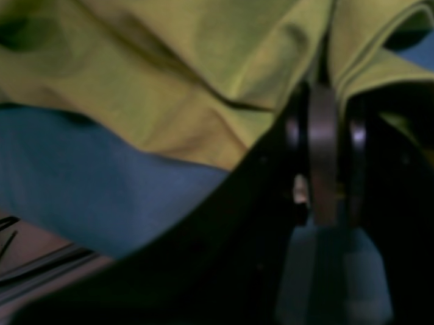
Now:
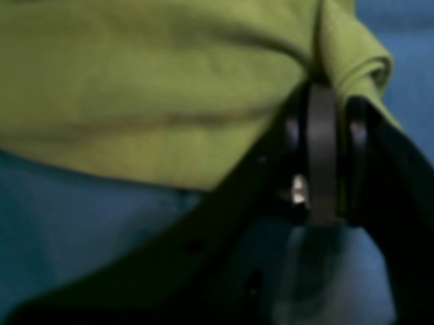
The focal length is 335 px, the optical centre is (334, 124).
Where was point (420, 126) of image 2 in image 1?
out of view
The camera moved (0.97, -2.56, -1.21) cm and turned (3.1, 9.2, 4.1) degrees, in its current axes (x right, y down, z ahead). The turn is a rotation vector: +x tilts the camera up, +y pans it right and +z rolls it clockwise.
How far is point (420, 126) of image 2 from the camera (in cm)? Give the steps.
Match in image 1: out of view, so can't triangulate
Estimated depth ≈ 11.8 cm
